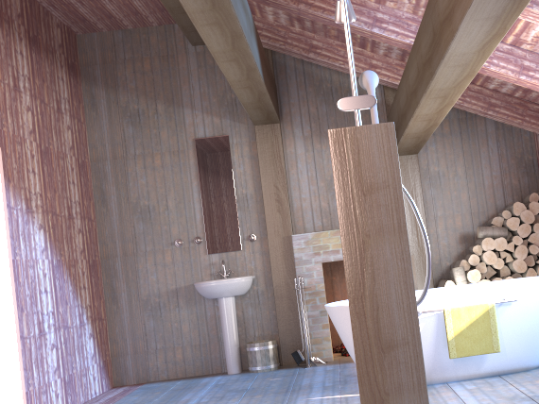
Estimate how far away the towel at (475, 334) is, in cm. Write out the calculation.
Endpoints: (446, 333), (497, 327)
Physical span ≈ 36.0 cm
Apparent span = sqrt((497 - 446)^2 + (333 - 327)^2) = 51 px
Focal length ≈ 840 px
Depth = focal length * physical span / apparent span = 840 * 36.0 / 51 = 592.9 cm
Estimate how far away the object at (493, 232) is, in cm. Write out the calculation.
Endpoints: (476, 232), (509, 232)
Physical span ≈ 32.1 cm
Apparent span = 509 - 476 = 33 px
Depth = focal length * physical span / apparent span = 840 * 32.1 / 33 = 817.1 cm
